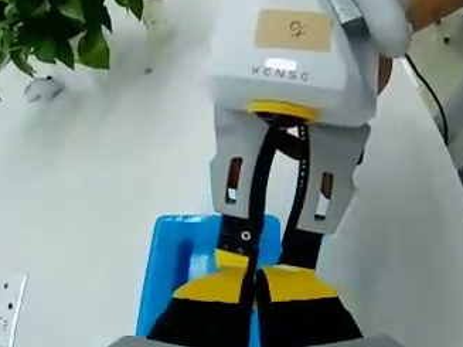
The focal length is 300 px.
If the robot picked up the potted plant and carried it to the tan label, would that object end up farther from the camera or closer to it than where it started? closer
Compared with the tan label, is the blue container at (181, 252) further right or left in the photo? left
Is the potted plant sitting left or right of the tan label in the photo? left
